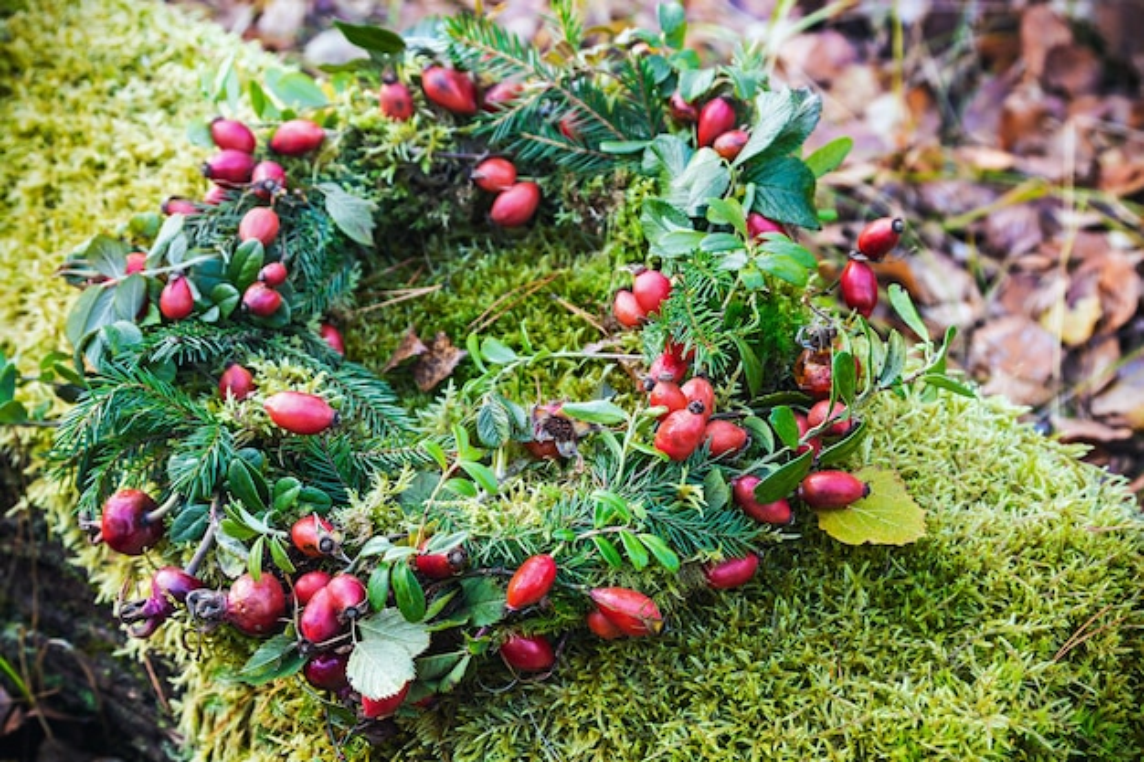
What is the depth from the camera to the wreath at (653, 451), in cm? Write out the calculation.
Edges: (80, 504), (903, 226)
Actual span across the view ≈ 29.8 cm
Span in pixels = √((903 − 80)² + (504 − 226)²) = 869 px
Focal length ≈ 1960 px
Distance from the camera = focal length × actual span / span in pixels = 1960 × 29.8 / 869 = 67.2 cm
